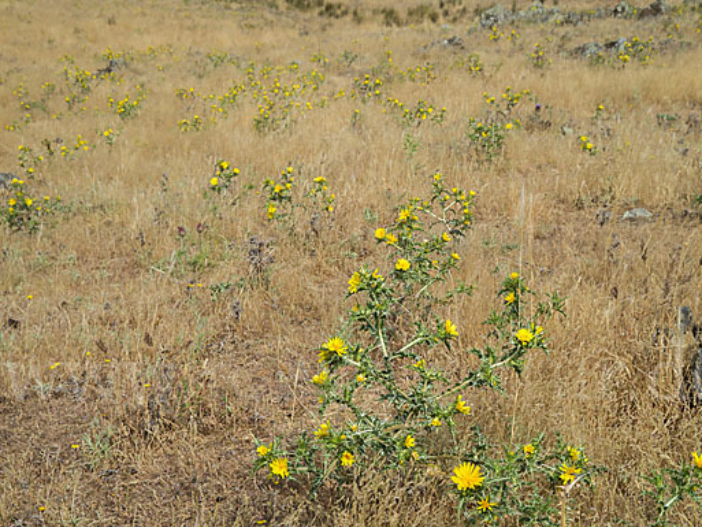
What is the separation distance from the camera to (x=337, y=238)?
4.05m

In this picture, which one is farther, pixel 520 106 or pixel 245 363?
pixel 520 106

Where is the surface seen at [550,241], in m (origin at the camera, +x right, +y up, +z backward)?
(1.56, 0.17, -4.02)

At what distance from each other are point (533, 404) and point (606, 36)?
41.3ft

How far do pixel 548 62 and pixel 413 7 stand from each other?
1759 cm

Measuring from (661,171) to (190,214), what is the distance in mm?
4360

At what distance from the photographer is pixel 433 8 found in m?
23.4

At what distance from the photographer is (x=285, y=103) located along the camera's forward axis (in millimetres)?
7962

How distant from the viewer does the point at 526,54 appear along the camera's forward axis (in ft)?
36.1

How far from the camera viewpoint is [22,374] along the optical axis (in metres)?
2.64

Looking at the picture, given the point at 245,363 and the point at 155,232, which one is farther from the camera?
the point at 155,232

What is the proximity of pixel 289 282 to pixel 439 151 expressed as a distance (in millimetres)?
3078

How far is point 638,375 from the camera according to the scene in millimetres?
2282

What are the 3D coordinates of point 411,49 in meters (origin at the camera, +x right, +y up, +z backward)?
(1.54, 5.45, -13.21)

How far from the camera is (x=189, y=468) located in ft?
6.97

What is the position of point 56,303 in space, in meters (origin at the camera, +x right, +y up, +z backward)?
(-1.90, -0.26, -3.41)

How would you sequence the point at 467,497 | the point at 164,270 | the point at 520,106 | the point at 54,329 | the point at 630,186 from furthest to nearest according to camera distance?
the point at 520,106 → the point at 630,186 → the point at 164,270 → the point at 54,329 → the point at 467,497

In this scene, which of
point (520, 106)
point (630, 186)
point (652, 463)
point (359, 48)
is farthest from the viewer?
point (359, 48)

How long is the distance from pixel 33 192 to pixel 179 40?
11.6 m

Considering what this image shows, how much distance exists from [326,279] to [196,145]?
3925 millimetres

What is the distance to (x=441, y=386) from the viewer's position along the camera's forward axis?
244 cm

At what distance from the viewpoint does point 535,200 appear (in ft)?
14.7

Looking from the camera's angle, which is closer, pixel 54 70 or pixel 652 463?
pixel 652 463
